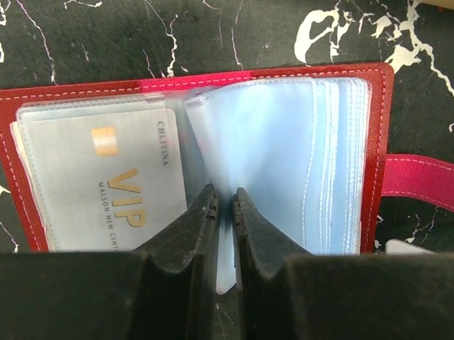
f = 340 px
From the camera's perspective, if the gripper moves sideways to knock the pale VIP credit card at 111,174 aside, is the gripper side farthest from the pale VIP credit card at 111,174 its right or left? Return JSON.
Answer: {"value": "right"}
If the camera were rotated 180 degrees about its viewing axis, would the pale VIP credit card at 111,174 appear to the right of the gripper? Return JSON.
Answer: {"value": "yes"}
